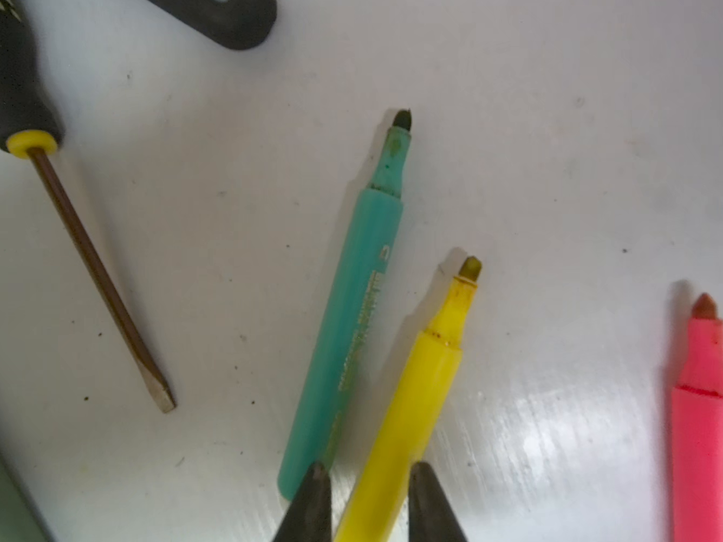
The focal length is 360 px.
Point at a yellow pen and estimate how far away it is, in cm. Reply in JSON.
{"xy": [377, 498], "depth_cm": 11.1}
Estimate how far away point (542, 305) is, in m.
0.114
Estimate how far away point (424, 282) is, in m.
0.118
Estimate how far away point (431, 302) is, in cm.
11.8
